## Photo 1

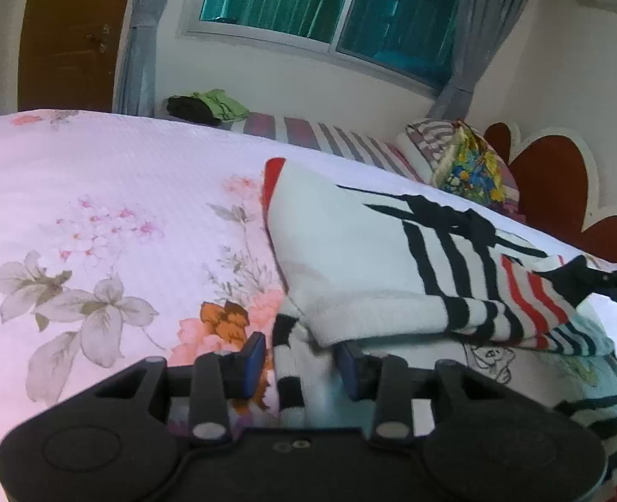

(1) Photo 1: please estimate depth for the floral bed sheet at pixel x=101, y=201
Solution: 0.20 metres.
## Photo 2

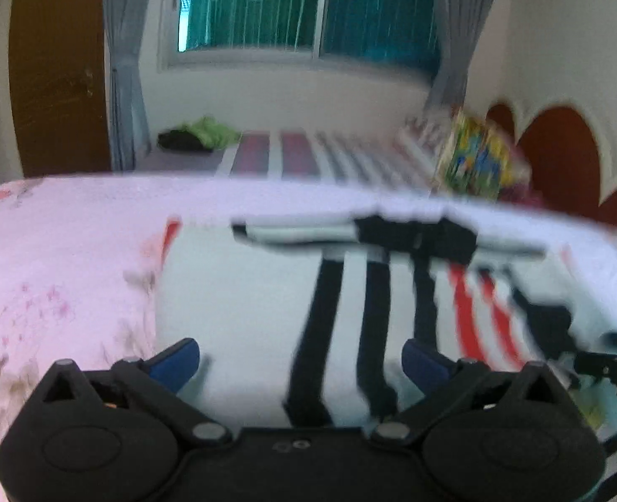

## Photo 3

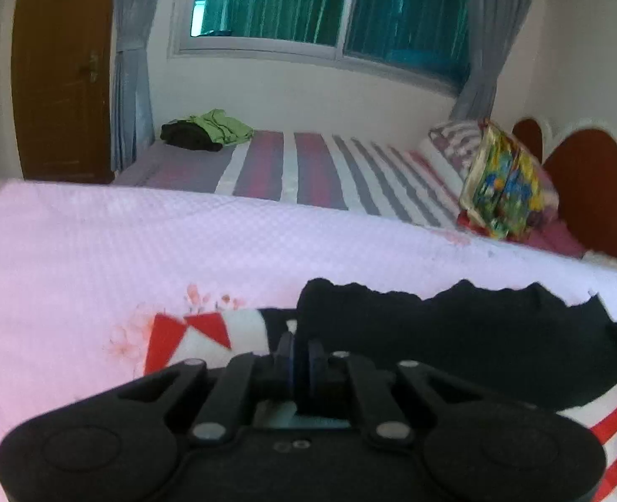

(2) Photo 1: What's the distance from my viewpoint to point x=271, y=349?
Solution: 0.15 metres.
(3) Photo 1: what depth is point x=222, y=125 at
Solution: 1.25 metres.
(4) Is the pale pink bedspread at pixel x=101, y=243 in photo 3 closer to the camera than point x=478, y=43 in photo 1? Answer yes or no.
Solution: Yes.
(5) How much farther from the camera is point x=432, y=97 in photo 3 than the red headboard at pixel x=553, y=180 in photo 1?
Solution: 0.26 metres.
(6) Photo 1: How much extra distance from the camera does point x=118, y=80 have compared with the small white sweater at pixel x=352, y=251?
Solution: 1.02 metres.
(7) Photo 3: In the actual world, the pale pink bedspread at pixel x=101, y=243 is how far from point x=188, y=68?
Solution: 1.48 metres.
